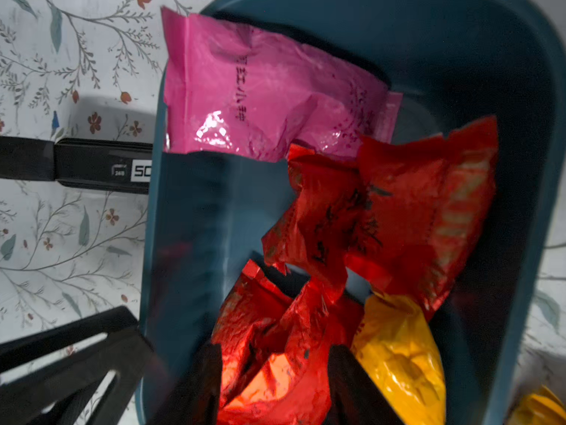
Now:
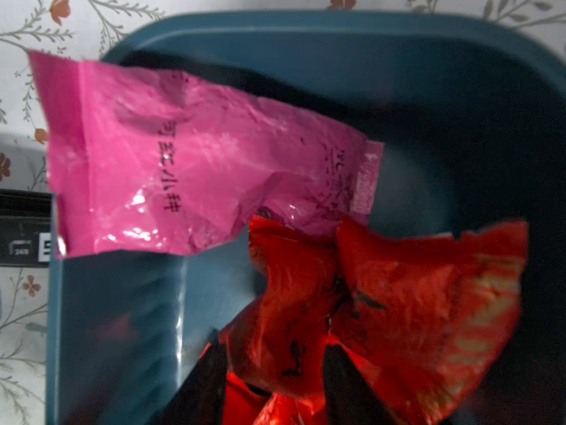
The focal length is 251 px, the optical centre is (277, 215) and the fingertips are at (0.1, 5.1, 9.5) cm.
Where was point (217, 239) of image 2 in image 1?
[268, 148]
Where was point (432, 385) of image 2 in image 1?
[427, 267]
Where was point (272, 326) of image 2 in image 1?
[304, 218]
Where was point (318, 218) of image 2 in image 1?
[343, 147]
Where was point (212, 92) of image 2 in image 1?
[270, 38]
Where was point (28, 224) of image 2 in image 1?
[125, 153]
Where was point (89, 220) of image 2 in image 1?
[185, 126]
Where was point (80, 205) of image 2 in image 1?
[180, 115]
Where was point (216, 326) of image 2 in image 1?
[255, 248]
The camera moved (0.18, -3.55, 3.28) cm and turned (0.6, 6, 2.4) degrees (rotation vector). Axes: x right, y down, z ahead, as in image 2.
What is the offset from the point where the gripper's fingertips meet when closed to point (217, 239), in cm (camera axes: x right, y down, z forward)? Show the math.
In image 1: (268, 148)
Lens distortion: small, but non-square pixels can throw off triangulation
Depth ~ 8.4 cm
Right of the camera = (x - centre x) * depth / focal length = (217 - 277) * 8.4 / 251 = -2.0 cm
Down from the camera = (y - centre y) * depth / focal length = (239 - 215) * 8.4 / 251 = 0.8 cm
Offset = (right, down, depth) - fingertips = (-2.0, 0.8, 8.4) - (0.1, 5.1, 9.5) = (-2.1, -4.3, -1.1) cm
Between the fingers? no
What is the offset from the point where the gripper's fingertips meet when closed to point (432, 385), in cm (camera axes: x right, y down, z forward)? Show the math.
In image 1: (427, 267)
Lens distortion: small
Without the rotation = (427, 267) rotated by (-0.6, -6, -2.4) degrees = (396, 261)
Parallax in y = 261 - 385 = -124 px
Pixels from centre = 261 - 215 = 46 px
Depth = (focal length * move down - pixels from centre * move ahead) / parallax = (251 * (-3.55) - 46 * 3.28) / (-124) = (-891.05 - 150.88) / (-124) = -1041.93 / (-124) = 8.4 cm
Right of the camera ~ 5.2 cm
Down from the camera ~ 5.3 cm
Offset = (right, down, depth) - fingertips = (5.2, 5.3, 8.4) - (0.1, 5.1, 9.5) = (5.1, 0.2, -1.1) cm
Between the fingers? no
